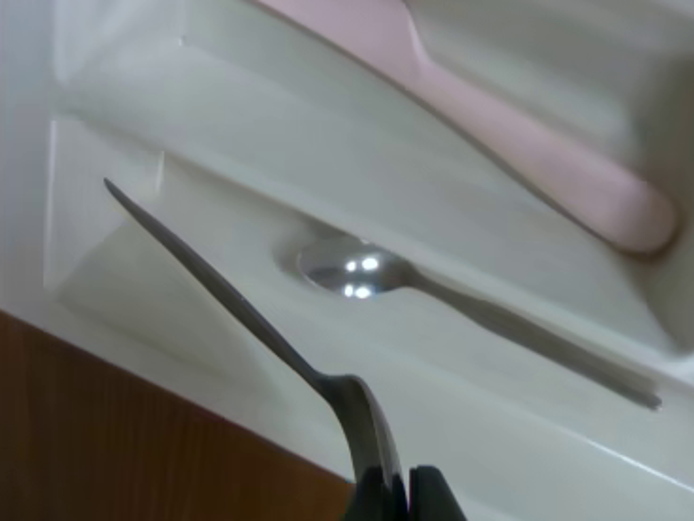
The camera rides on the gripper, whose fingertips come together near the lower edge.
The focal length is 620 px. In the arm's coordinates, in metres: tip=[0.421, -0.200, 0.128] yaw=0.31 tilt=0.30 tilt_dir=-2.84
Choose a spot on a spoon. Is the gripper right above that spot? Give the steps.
Spoon: pixel (344, 263)
Going straight down, the gripper lands at: (512, 239)
Error right in the picture ≈ -0.061 m
Error up in the picture ≈ -0.020 m
Picture right, in the arm's axes = (cos(yaw), sin(yaw)) = (cos(0.31), sin(0.31)) = (0.952, 0.305)
Picture up, in the arm's axes = (-sin(yaw), cos(yaw)) = (-0.305, 0.952)
Move = error right × picture right + error up × picture up = -0.061 × (0.952, 0.305) + (-0.020) × (-0.305, 0.952) = (-0.052, -0.038) m
New position = tip + move = (0.421, -0.200) + (-0.052, -0.038) = (0.369, -0.238) m
Length of the move = √((-0.052)² + (-0.038)²) = 0.064 m
Lined up (within 0.02 m)? 0.064 ≥ 0.02, so no
